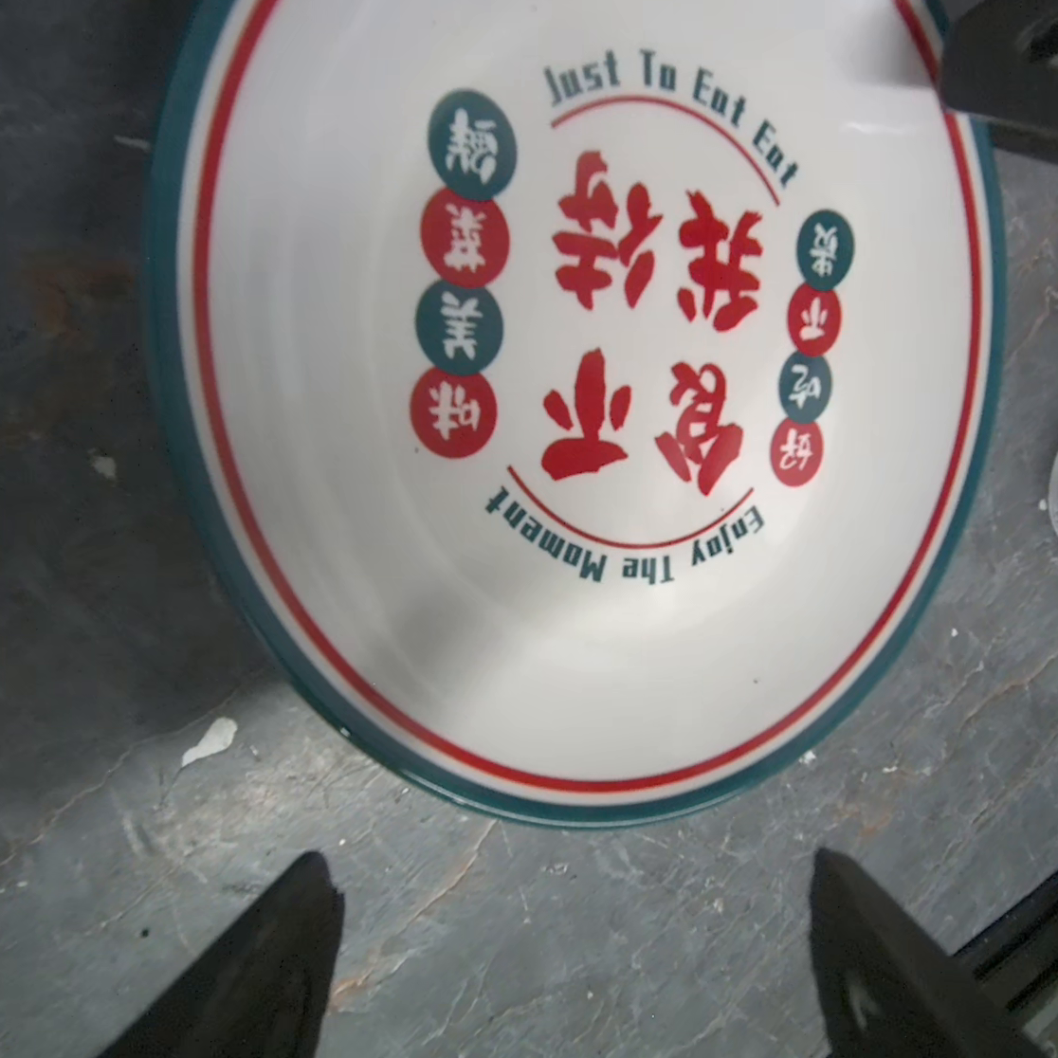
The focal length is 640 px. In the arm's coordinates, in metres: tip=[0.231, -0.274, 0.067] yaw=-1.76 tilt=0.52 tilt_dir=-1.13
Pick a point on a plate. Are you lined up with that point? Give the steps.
Plate: at (573, 236)
Where the gripper would land: (486, 755)
Gap right in the picture ≈ 0.027 m
Gap up in the picture ≈ 0.099 m
Picture right, in the arm's axes = (cos(yaw), sin(yaw)) = (cos(-1.76), sin(-1.76)) = (-0.188, -0.982)
Picture up, in the arm's axes = (-sin(yaw), cos(yaw)) = (0.982, -0.188)
Move = gap right · picture right + gap up · picture up = 0.027 · (-0.188, -0.982) + 0.099 · (0.982, -0.188) = (0.092, -0.045) m
Target = tip + move = (0.231, -0.274) + (0.092, -0.045) = (0.323, -0.319) m
Length of the move = √(0.092² + (-0.045)²) = 0.102 m
Lined up (within 0.02 m)? 0.102 ≥ 0.02, so no
